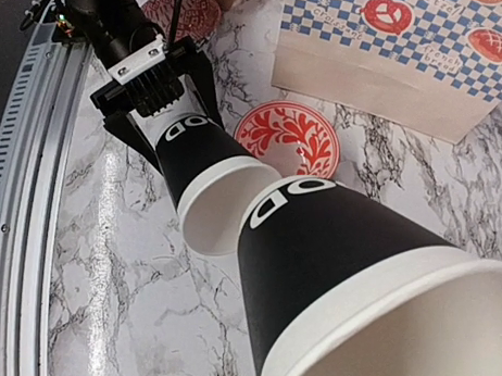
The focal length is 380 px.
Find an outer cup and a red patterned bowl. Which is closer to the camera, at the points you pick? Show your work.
Outer cup: at (393, 331), depth ≈ 14.3 cm
Red patterned bowl: at (285, 134), depth ≈ 43.8 cm
Comparison: 14.3 < 43.8
Answer: outer cup
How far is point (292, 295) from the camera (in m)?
0.094
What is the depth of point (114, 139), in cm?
43.9
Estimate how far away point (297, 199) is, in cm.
13.1
